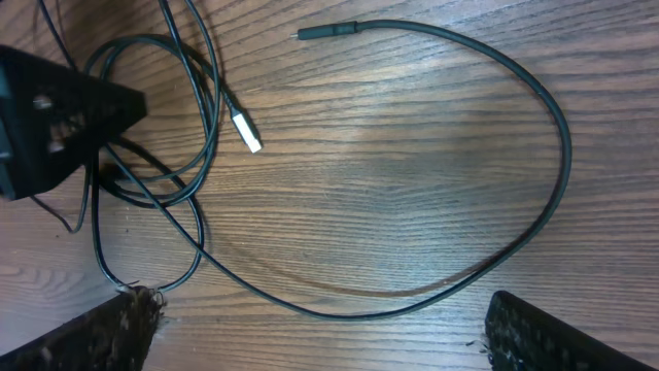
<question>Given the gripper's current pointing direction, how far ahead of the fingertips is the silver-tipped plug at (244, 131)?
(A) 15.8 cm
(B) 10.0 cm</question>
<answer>A</answer>
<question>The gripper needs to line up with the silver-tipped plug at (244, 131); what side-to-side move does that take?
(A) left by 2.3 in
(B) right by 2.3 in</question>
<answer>A</answer>
